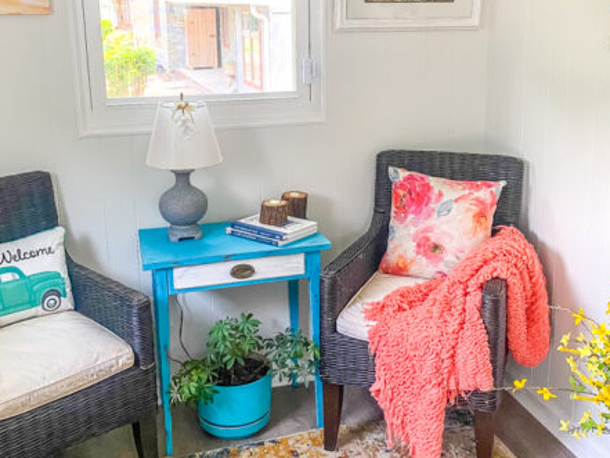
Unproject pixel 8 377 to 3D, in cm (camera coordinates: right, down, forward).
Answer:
(-80, 40, 211)

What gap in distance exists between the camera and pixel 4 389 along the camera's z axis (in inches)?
81.6

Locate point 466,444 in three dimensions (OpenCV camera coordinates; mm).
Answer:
(553, 734, 2631)

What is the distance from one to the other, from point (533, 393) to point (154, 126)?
5.50 ft

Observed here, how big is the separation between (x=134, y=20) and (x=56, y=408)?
4.36 ft

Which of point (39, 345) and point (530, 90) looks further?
point (530, 90)

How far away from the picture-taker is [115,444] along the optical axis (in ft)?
8.78

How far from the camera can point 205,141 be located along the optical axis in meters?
2.51

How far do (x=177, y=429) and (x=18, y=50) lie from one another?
1424mm

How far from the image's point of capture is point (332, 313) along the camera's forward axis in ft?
8.08

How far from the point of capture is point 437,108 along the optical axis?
9.84 feet

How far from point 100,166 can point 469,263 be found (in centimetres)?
133

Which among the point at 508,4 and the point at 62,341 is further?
the point at 508,4

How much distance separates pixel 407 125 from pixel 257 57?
2.13 feet

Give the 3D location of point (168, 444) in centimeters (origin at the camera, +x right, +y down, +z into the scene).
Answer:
(-45, 72, 259)

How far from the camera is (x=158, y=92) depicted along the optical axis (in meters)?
2.76

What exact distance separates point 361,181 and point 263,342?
74cm

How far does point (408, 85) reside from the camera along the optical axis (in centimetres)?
295

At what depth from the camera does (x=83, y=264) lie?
9.21ft

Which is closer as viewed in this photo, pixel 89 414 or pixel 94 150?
pixel 89 414

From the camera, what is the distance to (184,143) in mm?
2479
